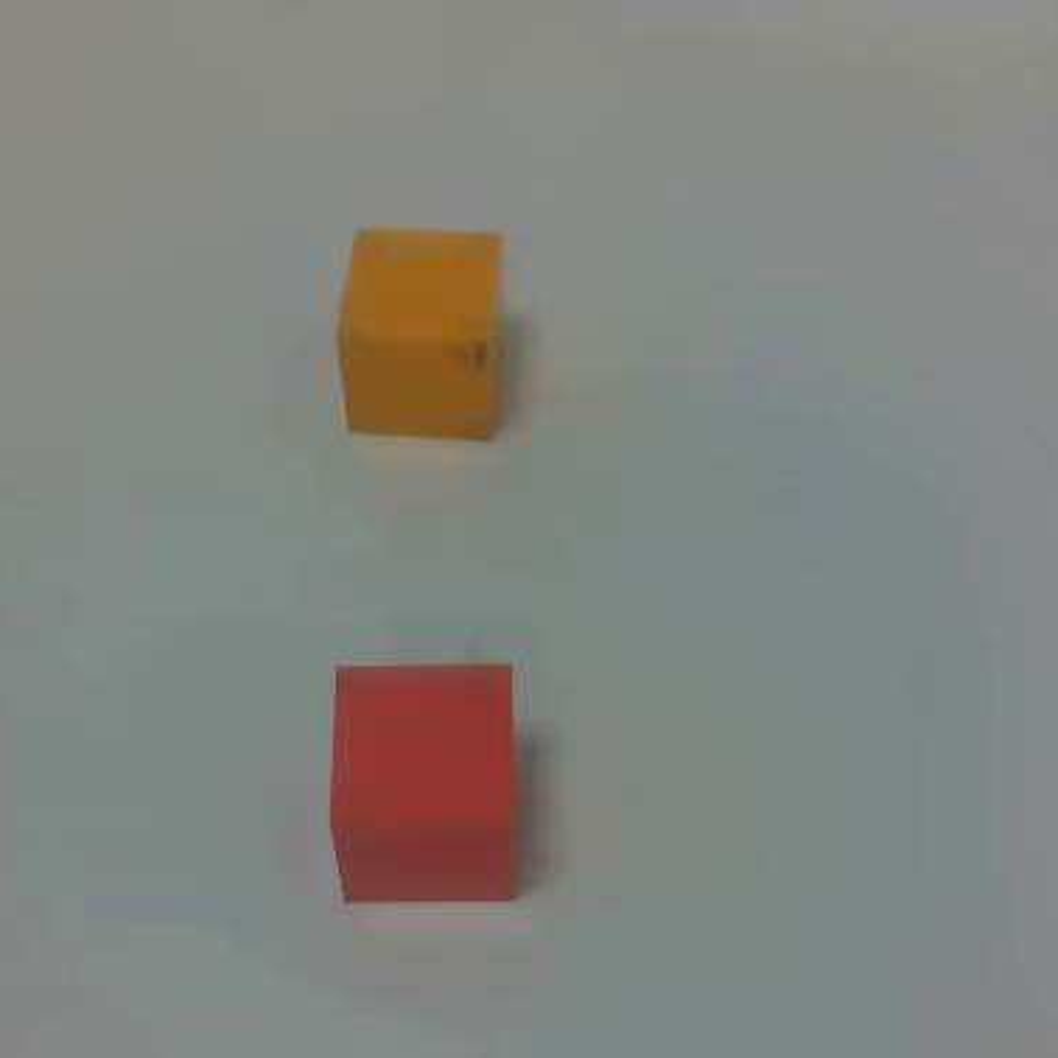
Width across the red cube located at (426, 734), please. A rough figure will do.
My estimate is 4 centimeters.

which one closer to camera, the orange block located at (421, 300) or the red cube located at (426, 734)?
The nearer one is the red cube.

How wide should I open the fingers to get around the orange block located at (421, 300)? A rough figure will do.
The orange block located at (421, 300): about 4 centimeters.

